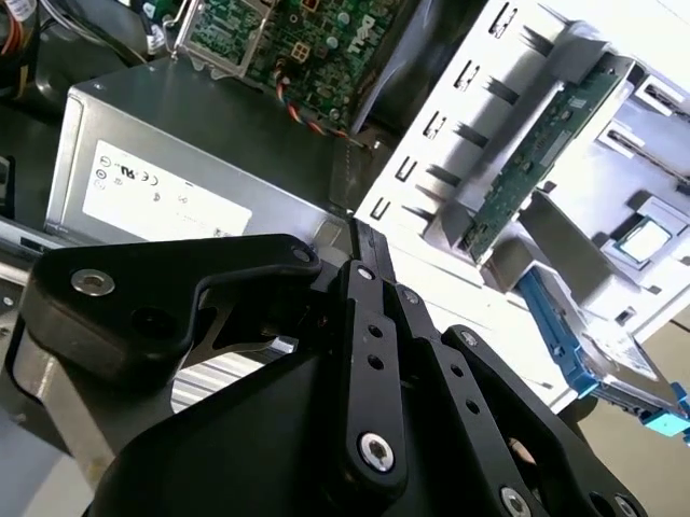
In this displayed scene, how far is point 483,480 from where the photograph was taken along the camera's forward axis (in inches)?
2.56

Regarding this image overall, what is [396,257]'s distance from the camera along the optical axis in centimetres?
41.2

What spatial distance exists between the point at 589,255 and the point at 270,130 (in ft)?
0.735

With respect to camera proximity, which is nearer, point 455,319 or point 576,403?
point 455,319

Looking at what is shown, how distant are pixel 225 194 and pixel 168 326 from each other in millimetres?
150

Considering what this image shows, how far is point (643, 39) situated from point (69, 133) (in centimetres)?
38.0

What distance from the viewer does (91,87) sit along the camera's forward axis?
0.635 feet

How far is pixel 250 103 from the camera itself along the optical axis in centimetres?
28.9

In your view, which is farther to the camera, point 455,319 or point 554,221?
point 455,319

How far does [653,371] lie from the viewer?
0.331 meters

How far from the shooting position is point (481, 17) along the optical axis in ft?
0.516

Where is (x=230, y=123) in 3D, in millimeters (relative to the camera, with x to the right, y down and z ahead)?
(-65, -77, 243)

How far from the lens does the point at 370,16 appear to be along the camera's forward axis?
11.52 inches

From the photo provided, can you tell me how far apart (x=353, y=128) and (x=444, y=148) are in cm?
18.3

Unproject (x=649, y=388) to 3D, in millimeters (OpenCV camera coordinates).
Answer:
(220, 94, 304)

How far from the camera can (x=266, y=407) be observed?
7.0 centimetres

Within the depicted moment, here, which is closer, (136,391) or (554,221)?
(136,391)

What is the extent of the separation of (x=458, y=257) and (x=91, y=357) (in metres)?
0.373

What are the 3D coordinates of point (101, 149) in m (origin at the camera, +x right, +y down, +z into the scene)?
(-0.115, -0.051, 0.201)

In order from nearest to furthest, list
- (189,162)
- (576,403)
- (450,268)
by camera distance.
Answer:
(189,162) < (450,268) < (576,403)

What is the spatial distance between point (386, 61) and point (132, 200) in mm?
141

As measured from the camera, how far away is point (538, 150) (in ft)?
0.990

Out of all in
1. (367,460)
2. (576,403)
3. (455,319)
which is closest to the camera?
(367,460)
